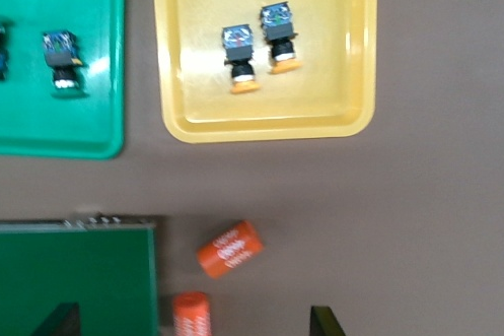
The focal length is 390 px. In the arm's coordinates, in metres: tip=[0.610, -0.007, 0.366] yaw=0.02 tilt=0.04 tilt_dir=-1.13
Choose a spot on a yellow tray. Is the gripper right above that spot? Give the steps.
Yellow tray: at (262, 119)
Going straight down, the gripper lands at: (209, 174)
Offset right in the picture: about 0.072 m
Offset up in the picture: about 0.074 m
Picture right, in the arm's axes = (cos(yaw), sin(yaw)) = (cos(0.02), sin(0.02)) = (1.000, 0.020)
Picture up, in the arm's axes = (-sin(yaw), cos(yaw)) = (-0.020, 1.000)
Move = offset right * picture right + offset up * picture up = 0.072 * (1.000, 0.020) + 0.074 * (-0.020, 1.000) = (0.071, 0.075) m
Target = tip + move = (0.610, -0.007) + (0.071, 0.075) = (0.681, 0.068) m
Length of the move = sqrt(0.071^2 + 0.075^2) = 0.103 m
Lined up (within 0.02 m)? 0.103 >= 0.02, so no
